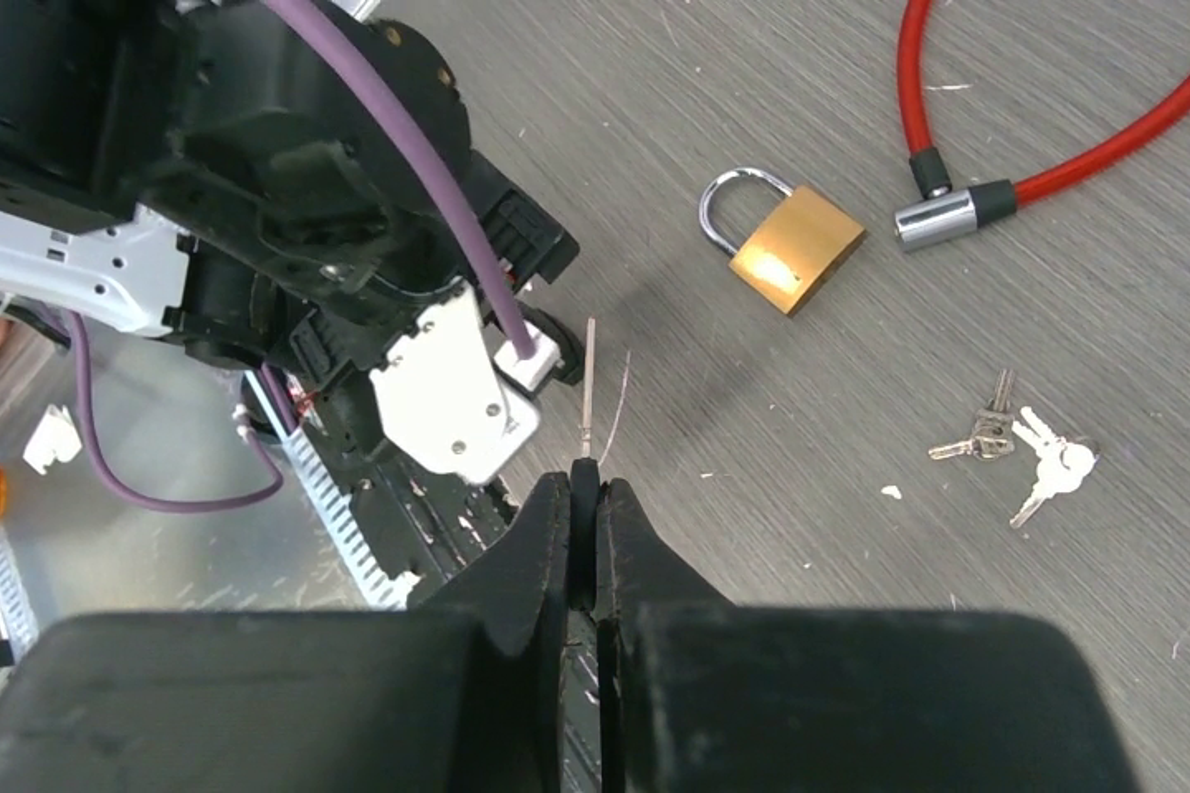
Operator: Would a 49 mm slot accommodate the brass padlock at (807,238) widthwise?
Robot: No.
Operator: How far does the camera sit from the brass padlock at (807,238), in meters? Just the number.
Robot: 0.423
